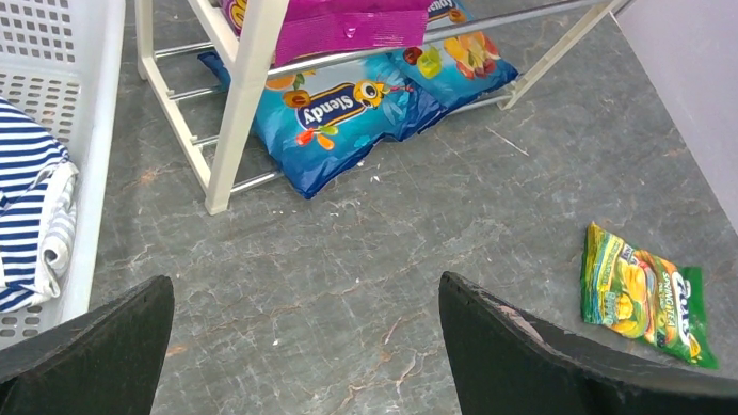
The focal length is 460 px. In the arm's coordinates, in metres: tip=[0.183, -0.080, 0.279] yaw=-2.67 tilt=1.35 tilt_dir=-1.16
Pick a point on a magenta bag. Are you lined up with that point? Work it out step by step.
Magenta bag: at (357, 8)
Spot straight below the gripper: (216, 390)
Error right in the image ≈ 0.048 m
Error up in the image ≈ 0.204 m
Image right, in the arm's axes = (cos(yaw), sin(yaw)) = (cos(-2.67), sin(-2.67)) = (-0.891, -0.454)
Image up, in the arm's axes = (-sin(yaw), cos(yaw)) = (0.454, -0.891)
Move = error right × image right + error up × image up = 0.048 × (-0.891, -0.454) + 0.204 × (0.454, -0.891) = (0.050, -0.204) m
Goal = tip + move = (0.183, -0.080) + (0.050, -0.204) = (0.233, -0.284) m
Length of the move = √(0.050² + (-0.204)²) = 0.210 m
Lined up (within 0.02 m)? 0.210 ≥ 0.02, so no
